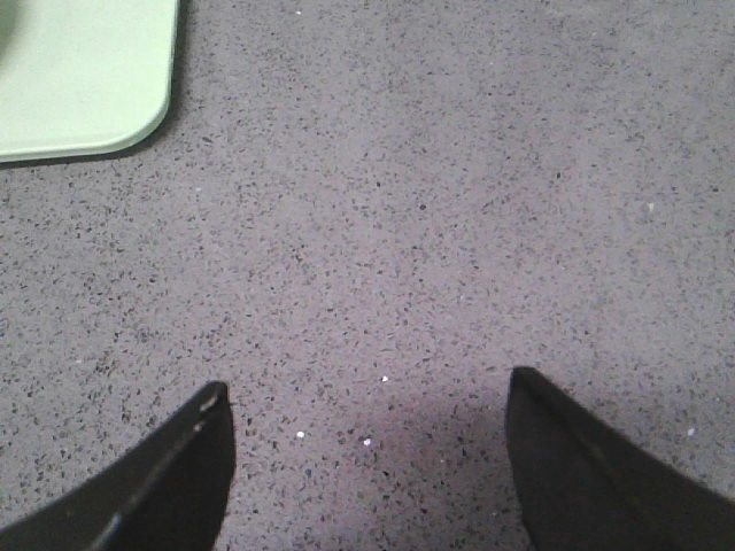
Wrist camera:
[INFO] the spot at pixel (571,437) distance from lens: 3.3 inches
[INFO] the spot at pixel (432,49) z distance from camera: 13.4 inches
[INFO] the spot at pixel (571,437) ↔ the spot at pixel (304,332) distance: 7.1 inches
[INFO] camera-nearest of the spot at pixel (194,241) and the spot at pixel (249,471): the spot at pixel (249,471)
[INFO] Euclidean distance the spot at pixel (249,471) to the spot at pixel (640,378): 6.6 inches
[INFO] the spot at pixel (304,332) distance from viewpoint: 10.1 inches
